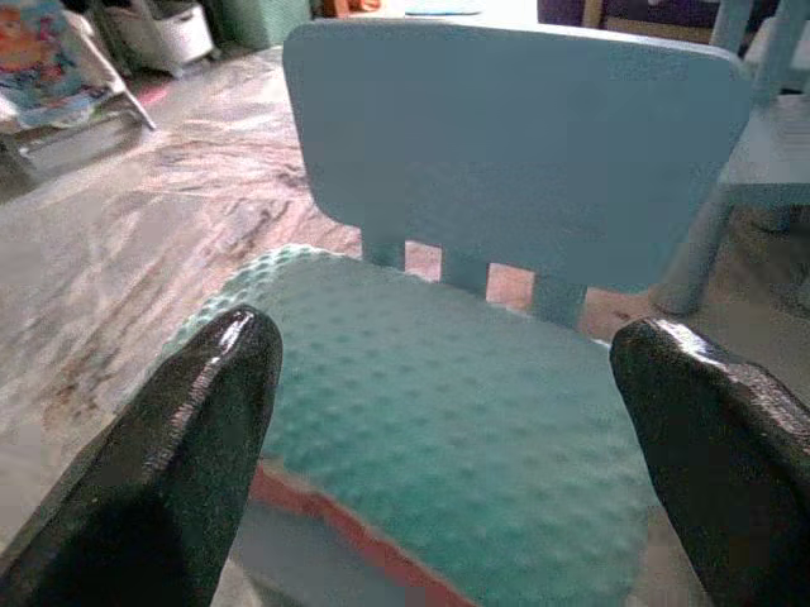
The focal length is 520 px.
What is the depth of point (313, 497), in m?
0.426
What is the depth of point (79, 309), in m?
1.238
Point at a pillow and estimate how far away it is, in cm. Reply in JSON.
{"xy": [432, 380], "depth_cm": 38.0}
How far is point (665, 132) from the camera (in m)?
0.366
